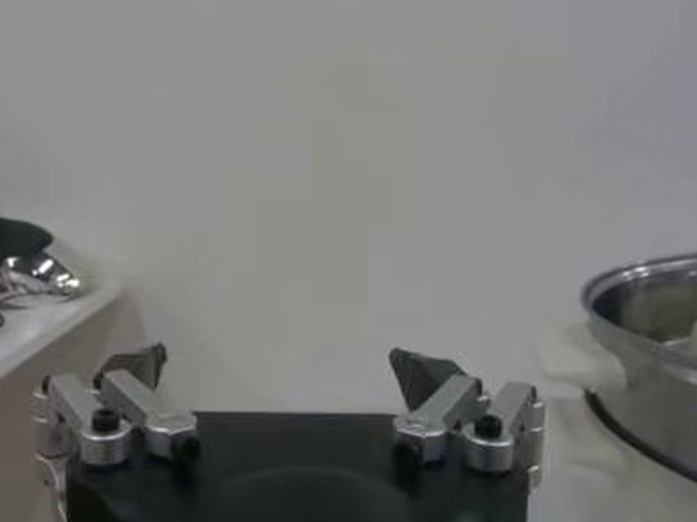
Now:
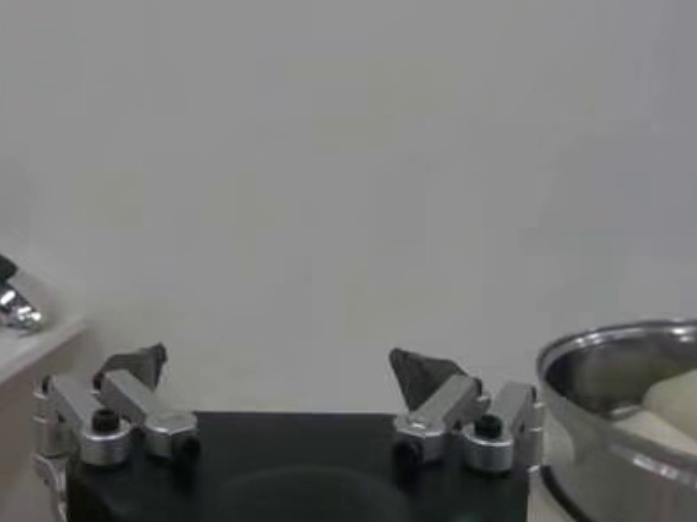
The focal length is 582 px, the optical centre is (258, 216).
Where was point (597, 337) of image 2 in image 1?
[644, 270]
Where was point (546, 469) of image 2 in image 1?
[593, 400]
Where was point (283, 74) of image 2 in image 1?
[306, 29]
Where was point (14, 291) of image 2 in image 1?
[52, 260]
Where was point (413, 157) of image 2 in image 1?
[443, 105]
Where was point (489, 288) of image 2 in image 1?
[525, 234]
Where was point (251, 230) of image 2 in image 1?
[282, 188]
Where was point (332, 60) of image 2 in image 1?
[356, 11]
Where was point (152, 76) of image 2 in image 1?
[175, 39]
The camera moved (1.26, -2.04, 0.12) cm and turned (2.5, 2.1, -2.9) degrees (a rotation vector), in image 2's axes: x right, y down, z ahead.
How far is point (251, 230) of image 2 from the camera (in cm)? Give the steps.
Match in image 1: (282, 188)
Lens distortion: small
Without the rotation = (282, 188) rotated by (-2.5, -2.1, 2.9) degrees = (261, 214)
Shift in y = 214 - 230 = -16 px
Pixels from centre = 214 - 216 = -2 px
Depth = (focal length * move down - pixels from centre * move ahead) / shift = (582 * (-2.04) - (-2) * 0.12) / (-16) = (-1187.28 - (-0.24)) / (-16) = -1187.04 / (-16) = 74.2 cm
